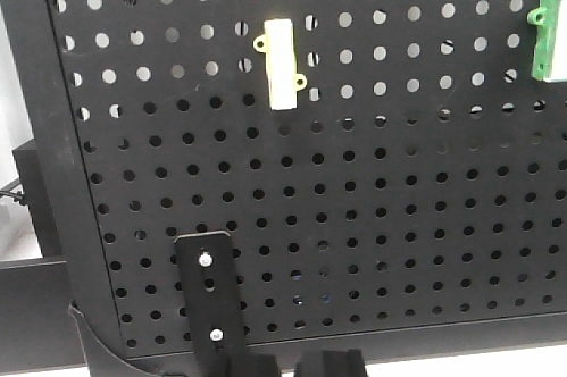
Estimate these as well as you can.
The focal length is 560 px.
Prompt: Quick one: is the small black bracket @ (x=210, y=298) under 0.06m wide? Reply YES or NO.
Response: YES

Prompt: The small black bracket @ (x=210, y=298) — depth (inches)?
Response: around 12.1in

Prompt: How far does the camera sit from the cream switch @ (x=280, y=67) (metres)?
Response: around 0.254m

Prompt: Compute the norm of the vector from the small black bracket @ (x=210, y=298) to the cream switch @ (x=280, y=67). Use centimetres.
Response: around 12.7cm

